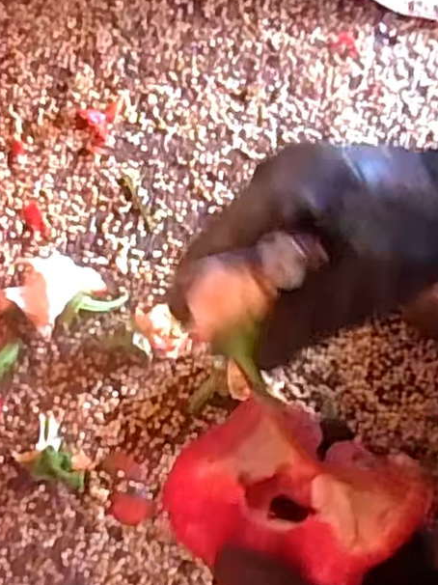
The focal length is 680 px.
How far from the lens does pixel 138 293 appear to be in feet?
1.614

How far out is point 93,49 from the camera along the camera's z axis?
0.545m

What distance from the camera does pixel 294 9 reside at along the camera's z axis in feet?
1.895

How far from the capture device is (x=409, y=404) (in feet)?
1.633

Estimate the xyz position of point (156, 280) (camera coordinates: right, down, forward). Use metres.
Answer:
(-0.047, -0.008, 0.498)

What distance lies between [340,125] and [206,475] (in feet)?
1.130

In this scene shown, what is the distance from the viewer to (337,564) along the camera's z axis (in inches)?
11.12

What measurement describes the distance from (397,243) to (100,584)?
0.962ft

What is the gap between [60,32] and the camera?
54.6cm

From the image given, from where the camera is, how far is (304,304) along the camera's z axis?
28.4 centimetres

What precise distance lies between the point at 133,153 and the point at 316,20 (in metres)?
0.189

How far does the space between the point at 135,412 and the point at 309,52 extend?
0.319 metres

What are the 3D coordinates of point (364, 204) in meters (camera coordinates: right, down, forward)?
(0.055, -0.034, 0.283)

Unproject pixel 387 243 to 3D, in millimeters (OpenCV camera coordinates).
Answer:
(64, -19, 286)

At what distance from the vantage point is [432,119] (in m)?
0.562

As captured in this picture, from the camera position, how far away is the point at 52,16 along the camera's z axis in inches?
21.63
